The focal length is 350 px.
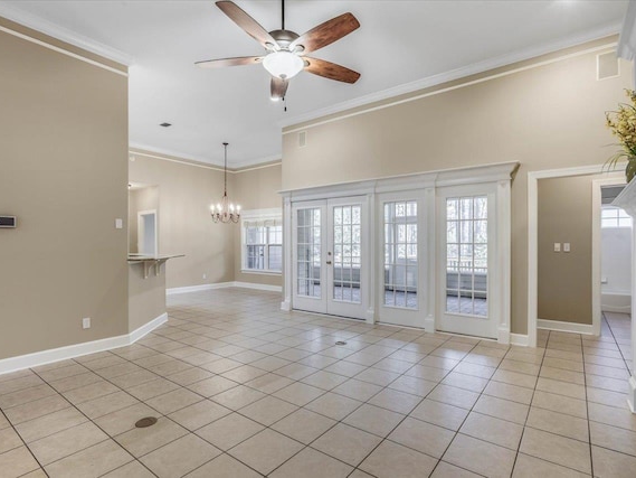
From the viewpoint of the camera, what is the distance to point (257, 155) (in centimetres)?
924

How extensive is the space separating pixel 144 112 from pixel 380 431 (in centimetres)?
629

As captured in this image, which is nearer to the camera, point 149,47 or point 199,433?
point 199,433

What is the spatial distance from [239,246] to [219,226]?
0.81 m

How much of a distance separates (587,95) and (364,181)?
292 centimetres

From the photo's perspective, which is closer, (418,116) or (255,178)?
(418,116)

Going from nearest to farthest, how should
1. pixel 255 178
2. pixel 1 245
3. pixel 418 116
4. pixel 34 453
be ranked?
pixel 34 453 < pixel 1 245 < pixel 418 116 < pixel 255 178

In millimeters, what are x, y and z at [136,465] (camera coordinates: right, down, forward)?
(-1074, 1341, 2085)

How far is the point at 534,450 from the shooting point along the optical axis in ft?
7.14

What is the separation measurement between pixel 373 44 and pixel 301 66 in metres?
1.42

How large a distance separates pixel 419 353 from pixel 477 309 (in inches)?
44.9

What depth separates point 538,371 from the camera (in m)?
3.47

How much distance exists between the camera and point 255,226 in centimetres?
975

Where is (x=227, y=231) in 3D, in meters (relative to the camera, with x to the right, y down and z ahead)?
(-2.61, -0.23, 10.09)

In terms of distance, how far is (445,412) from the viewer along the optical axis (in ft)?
8.74

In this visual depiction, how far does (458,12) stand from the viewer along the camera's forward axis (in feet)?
11.4

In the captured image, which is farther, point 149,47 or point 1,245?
point 149,47

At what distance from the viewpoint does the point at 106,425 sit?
2.53 metres

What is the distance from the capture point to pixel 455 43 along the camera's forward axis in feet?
13.1

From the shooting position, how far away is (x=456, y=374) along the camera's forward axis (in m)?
3.41

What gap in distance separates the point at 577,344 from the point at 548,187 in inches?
87.1

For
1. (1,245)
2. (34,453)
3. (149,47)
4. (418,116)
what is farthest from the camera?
(418,116)

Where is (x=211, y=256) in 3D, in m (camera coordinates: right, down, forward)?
(-2.92, 0.49, 9.64)
